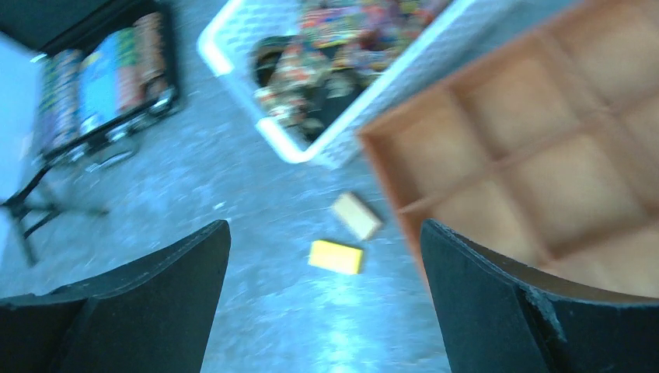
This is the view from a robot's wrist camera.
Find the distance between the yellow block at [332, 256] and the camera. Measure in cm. It's 34.3cm away.
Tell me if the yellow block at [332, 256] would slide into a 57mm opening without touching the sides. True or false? true
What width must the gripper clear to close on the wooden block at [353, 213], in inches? Close to 1.1in.
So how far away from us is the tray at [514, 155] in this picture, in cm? Approximately 30.2cm.
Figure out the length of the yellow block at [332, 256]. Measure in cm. Maybe 5.4cm.
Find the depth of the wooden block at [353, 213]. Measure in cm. About 34.2cm.
